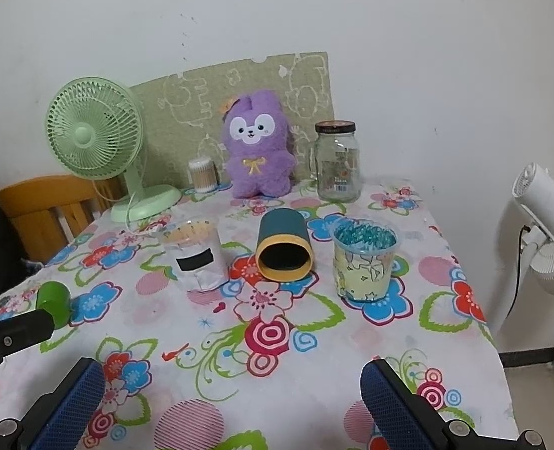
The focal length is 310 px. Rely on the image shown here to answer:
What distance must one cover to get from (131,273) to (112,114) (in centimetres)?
29.7

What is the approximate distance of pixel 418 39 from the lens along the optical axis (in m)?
0.524

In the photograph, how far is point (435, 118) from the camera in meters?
0.596

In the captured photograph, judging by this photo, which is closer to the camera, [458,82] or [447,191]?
[458,82]

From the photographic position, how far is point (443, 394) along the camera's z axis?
0.206m

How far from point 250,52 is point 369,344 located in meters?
0.598

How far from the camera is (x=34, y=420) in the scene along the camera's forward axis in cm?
5.2

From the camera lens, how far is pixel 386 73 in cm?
57.4

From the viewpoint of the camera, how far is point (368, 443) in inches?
7.08

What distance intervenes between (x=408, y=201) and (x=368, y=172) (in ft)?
0.501

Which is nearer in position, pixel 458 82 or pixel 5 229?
pixel 458 82

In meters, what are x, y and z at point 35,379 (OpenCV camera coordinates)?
(-0.274, 0.169, 0.239)

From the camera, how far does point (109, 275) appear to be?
16.84 inches

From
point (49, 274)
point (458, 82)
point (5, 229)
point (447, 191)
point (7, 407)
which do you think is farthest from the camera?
point (5, 229)

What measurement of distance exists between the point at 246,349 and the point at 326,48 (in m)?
0.590

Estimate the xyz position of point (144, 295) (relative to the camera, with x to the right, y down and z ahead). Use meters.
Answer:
(-0.173, 0.090, 0.371)

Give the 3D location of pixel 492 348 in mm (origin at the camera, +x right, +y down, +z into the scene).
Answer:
(224, 110, 238)

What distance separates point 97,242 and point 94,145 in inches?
7.70

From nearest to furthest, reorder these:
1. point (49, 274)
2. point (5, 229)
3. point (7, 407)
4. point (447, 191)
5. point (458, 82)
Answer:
point (7, 407), point (49, 274), point (458, 82), point (447, 191), point (5, 229)

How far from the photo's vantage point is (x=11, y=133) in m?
0.717

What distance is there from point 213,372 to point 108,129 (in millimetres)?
467

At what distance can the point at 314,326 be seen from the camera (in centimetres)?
29.8
